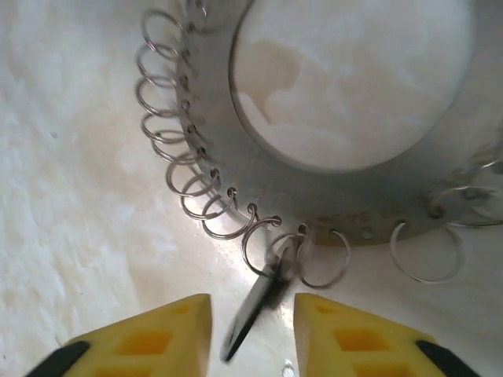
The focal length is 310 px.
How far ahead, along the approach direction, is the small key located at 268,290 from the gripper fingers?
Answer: 3.0cm
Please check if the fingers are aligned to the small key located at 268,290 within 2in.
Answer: Yes
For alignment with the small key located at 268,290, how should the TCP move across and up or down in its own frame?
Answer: Right: 0.7cm / down: 2.2cm
